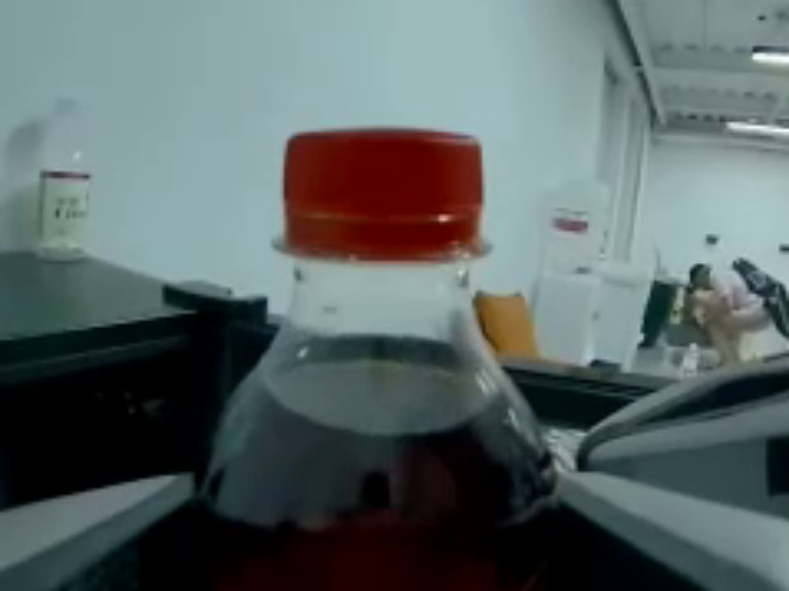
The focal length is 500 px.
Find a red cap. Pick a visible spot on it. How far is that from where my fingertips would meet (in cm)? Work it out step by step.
Where the fingertips would meet: pixel (393, 469), depth ≈ 11.0 cm
Red cap: pixel (374, 193), depth ≈ 8.8 cm
Ahead = object depth - fingertip depth = 8.8 - 11.0 = -2.2 cm
Right of the fingertips ≈ -0.5 cm
Down from the fingertips ≈ -6.2 cm
Straight-line distance = √(ahead² + right² + down²) = √((-2.2)² + (-0.5)² + (-6.2)²) = 6.6 cm
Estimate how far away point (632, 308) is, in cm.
328.0
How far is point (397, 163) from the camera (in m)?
0.088
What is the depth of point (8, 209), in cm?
55.5
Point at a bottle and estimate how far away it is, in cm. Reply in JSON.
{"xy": [384, 477], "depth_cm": 8.3}
